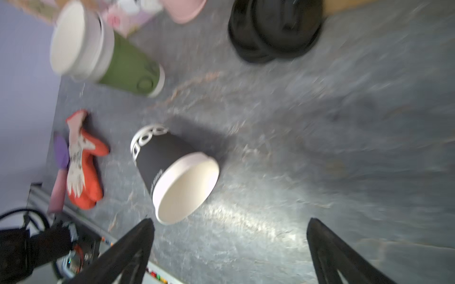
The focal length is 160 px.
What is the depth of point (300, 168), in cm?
18.5
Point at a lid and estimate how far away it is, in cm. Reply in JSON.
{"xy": [286, 22], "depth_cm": 17.1}
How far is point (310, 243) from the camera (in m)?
0.09
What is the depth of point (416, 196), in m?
0.14
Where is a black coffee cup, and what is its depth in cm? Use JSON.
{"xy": [179, 173], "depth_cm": 16.0}
